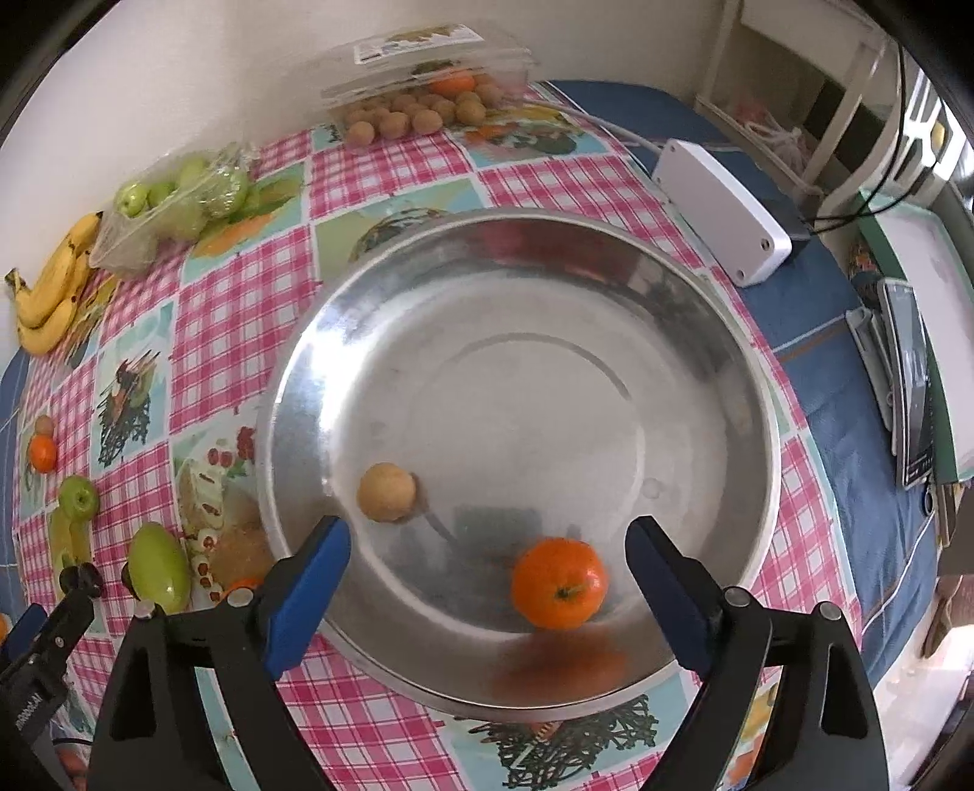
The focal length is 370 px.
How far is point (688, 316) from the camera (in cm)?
16.5
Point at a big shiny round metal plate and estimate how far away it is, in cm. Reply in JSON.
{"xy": [553, 377], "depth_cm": 17.9}
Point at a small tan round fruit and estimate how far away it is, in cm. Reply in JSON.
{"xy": [387, 490], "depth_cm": 14.1}
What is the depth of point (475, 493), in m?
0.16
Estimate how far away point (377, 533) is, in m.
0.16
